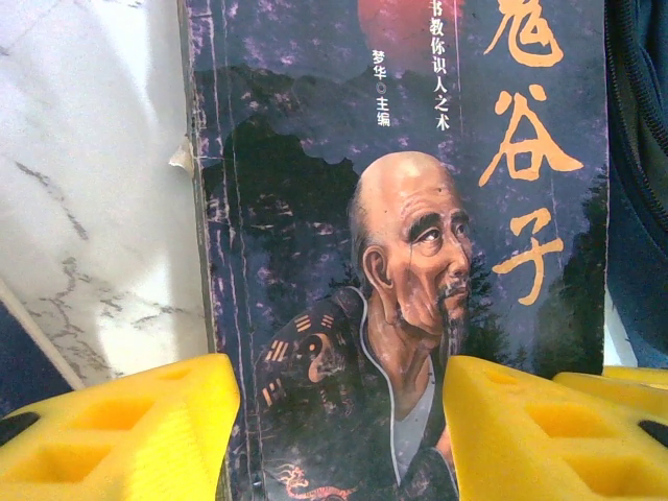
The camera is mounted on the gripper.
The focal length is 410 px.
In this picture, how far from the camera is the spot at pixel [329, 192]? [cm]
10.0
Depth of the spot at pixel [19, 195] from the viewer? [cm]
8.3
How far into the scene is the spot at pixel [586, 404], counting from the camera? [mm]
68
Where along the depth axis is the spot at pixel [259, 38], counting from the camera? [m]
0.091
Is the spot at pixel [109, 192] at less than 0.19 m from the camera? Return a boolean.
true
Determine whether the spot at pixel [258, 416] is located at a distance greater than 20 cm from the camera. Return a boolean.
false
